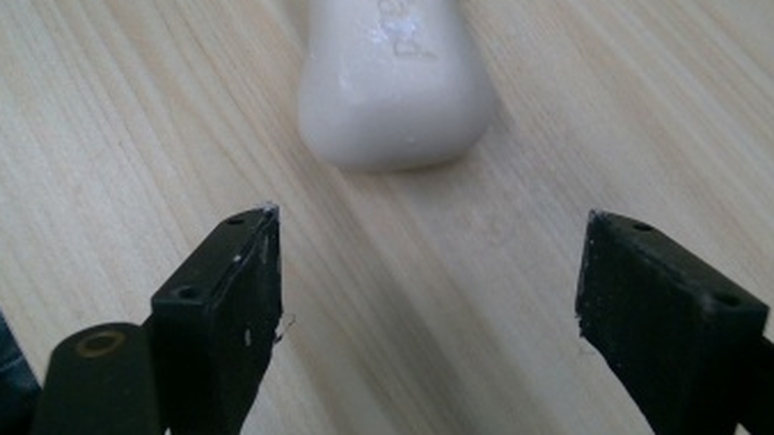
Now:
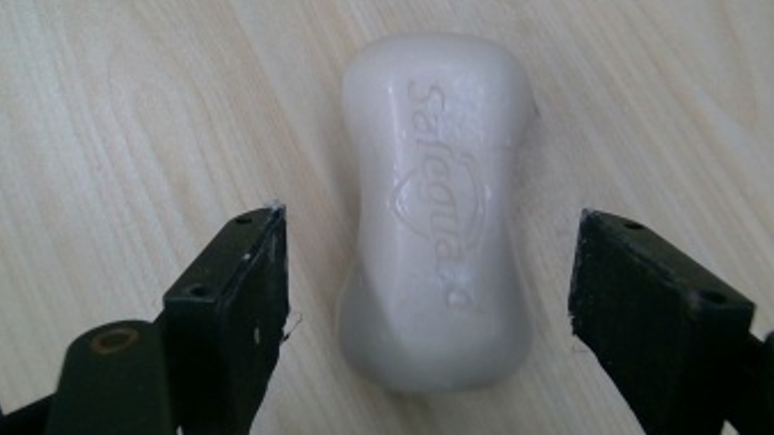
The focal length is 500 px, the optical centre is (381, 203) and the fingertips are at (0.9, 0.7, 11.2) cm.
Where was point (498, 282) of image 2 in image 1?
[443, 32]
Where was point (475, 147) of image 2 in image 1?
out of view
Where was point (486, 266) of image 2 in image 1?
[429, 17]
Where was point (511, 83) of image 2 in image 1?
out of view
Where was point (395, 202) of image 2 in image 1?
out of view
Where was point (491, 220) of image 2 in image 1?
out of view
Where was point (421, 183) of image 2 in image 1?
out of view
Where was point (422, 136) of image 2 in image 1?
out of view
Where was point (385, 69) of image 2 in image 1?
out of view
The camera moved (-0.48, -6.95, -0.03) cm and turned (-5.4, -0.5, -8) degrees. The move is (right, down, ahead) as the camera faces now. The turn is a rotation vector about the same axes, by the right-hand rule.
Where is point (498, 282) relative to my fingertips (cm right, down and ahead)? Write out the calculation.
Same point in image 1: (443, 32)
Lens distortion: small
Corrected for the turn = (443, 32) rotated by (5.4, 0.5, 8) degrees = (477, -11)
Parallax in y = -11 − 282 = -293 px
Pixels from centre = -11 − 203 = -214 px
Depth = (focal length × move down − pixels from centre × move ahead) / parallax = (500 × (-6.95) − (-214) × (-0.03)) / (-293) = (-3475 − 6.42) / (-293) = -3481.42 / (-293) = 11.9 cm
Right of the camera = (x − centre x) × depth / focal length = (498 − 381) × 11.9 / 500 = 2.8 cm
Down from the camera = (y − centre y) × depth / focal length = (282 − 203) × 11.9 / 500 = 1.9 cm
From the fingertips = (right, down, depth) − fingertips = (2.8, 1.9, 11.9) − (0.9, 0.7, 11.2) = (1.9, 1.2, 0.7) cm
Between the fingers? maybe
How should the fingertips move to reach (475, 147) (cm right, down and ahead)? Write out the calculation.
Same point in image 1: out of view, so can't triangulate
Depth ≈ 11.8 cm
Right of the camera = (x − centre x) × depth / focal length = (475 − 381) × 11.8 / 500 = 2.2 cm
Down from the camera = (y − centre y) × depth / focal length = (147 − 203) × 11.8 / 500 = -1.3 cm
From the fingertips = (right, down, depth) − fingertips = (2.2, -1.3, 11.8) − (0.9, 0.7, 11.2) = (1.3, -2.0, 0.6) cm
Between the fingers? maybe
